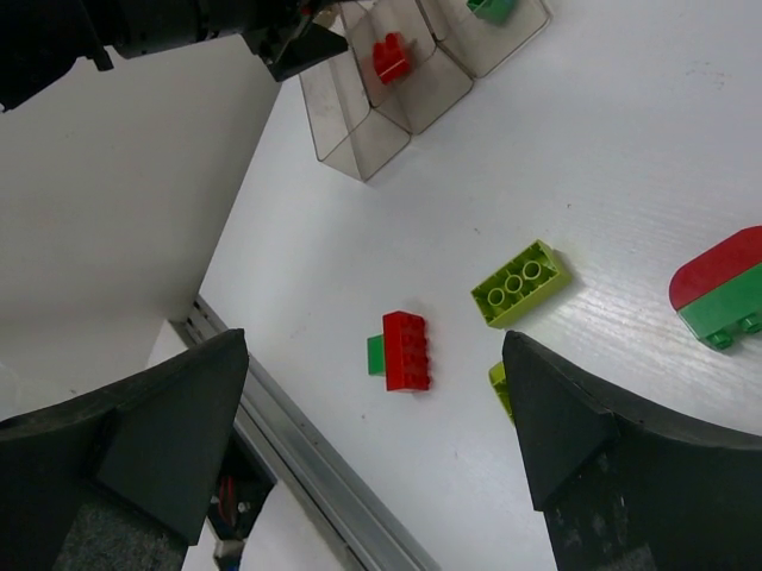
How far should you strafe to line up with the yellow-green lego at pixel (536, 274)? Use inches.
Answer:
Best guess: 4.2 in right.
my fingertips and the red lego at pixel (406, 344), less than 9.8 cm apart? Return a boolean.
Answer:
false
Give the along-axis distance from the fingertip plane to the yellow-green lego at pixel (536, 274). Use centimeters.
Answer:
Around 13.5 cm forward.
